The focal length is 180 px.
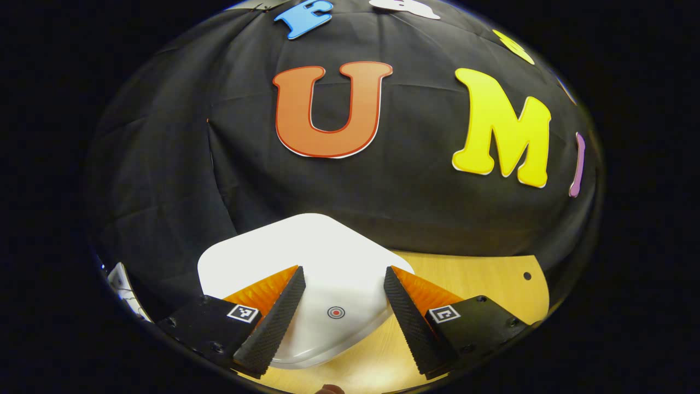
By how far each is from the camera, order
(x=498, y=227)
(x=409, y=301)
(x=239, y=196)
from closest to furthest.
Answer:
(x=409, y=301)
(x=498, y=227)
(x=239, y=196)

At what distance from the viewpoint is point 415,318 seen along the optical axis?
0.070 metres

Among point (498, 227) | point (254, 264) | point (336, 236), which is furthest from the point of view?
point (498, 227)

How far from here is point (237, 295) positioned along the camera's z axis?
8.1 cm

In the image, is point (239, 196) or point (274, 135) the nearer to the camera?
point (274, 135)

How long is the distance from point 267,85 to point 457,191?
575 millimetres

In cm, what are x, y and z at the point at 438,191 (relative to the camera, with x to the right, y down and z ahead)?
(20.0, -2.1, 35.6)

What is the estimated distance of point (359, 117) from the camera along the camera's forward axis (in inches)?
13.31

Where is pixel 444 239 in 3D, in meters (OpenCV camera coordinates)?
(0.268, 0.128, 0.430)

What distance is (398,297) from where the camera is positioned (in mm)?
104

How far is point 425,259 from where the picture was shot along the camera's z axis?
0.503 meters

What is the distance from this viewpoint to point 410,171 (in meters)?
0.355

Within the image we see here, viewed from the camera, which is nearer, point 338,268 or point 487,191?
point 338,268

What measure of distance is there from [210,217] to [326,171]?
1.490 ft

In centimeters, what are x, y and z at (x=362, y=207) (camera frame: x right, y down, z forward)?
(3.3, 2.0, 42.7)

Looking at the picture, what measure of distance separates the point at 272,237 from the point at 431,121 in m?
0.362

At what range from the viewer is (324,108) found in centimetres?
34.8

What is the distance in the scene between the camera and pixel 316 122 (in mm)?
364

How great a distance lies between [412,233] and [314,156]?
33.6 cm

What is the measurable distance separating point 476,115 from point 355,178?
32.3 cm

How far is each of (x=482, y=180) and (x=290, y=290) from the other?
0.413m

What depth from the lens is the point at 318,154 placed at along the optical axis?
391 mm

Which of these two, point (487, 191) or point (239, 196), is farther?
point (239, 196)
